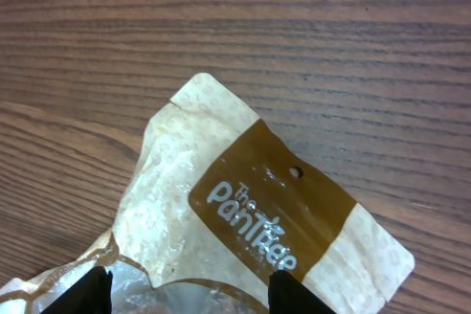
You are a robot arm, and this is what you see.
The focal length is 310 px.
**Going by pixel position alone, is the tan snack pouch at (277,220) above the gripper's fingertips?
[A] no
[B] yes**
[B]

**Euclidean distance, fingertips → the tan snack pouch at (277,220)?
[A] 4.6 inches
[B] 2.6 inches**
[B]

